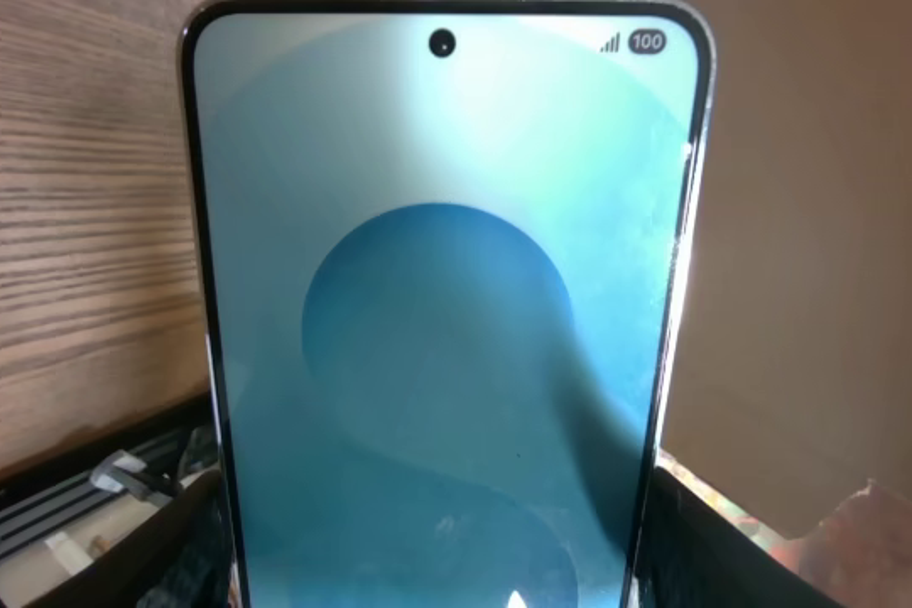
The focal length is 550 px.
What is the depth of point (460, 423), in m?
0.085
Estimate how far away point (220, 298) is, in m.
0.079
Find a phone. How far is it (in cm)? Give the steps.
Pixel: (446, 146)
Edges: (206, 304), (679, 304)
Span in the image = 679 - 206 = 473 px
Physical span: about 6.9 cm
Depth = focal length * physical span / span in the image = 550 * 6.9 / 473 = 8.0 cm
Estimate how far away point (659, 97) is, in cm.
7.2
